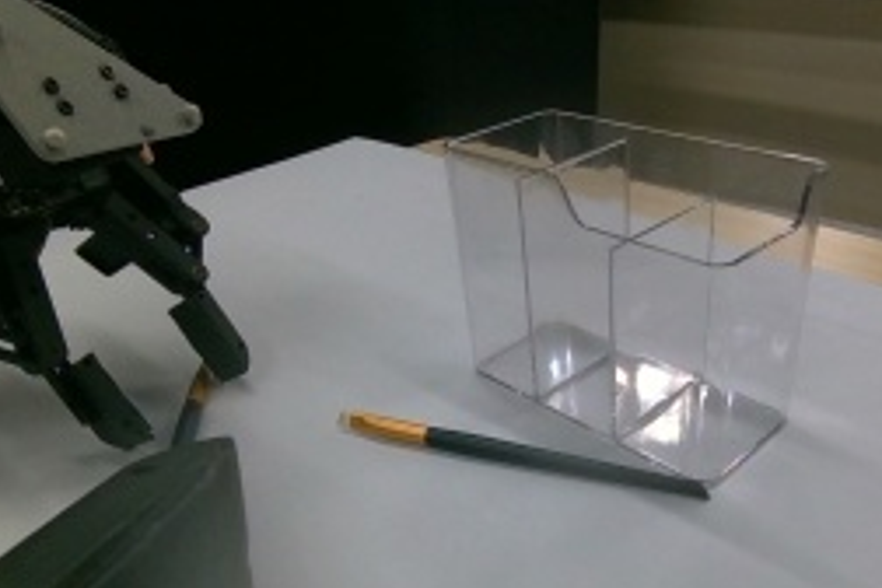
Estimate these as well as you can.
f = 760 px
Operator: Suppose the image is cut down the middle and the two halves trade places. Would the organizer at (631, 355) then sit in the right-hand half?
Robot: no
Operator: To move the organizer at (631, 355) farther from the frame's centre, would a right or left pan of the camera help?
Robot: left
